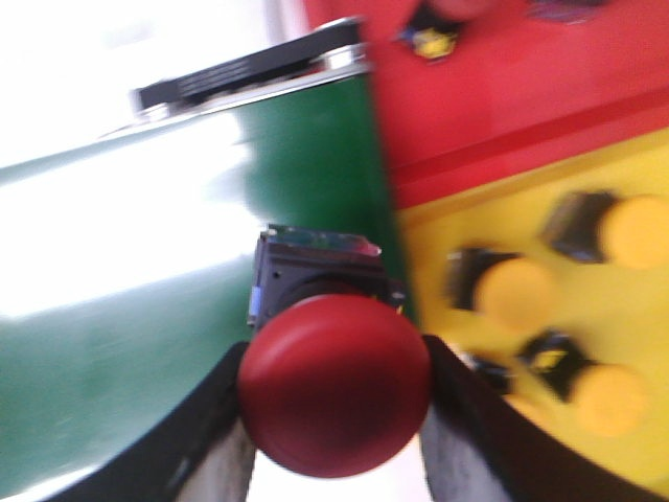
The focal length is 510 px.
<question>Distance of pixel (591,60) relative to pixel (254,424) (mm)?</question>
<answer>Around 323 millimetres, point to point.</answer>
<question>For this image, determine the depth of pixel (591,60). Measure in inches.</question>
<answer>Roughly 12.7 inches.</answer>
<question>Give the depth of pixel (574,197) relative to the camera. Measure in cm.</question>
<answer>31.0 centimetres, roughly.</answer>
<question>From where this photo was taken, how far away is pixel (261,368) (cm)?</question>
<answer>About 9.3 centimetres from the camera.</answer>
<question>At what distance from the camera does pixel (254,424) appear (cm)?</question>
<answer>Around 9.4 centimetres.</answer>
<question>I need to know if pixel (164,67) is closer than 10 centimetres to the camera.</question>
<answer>No</answer>
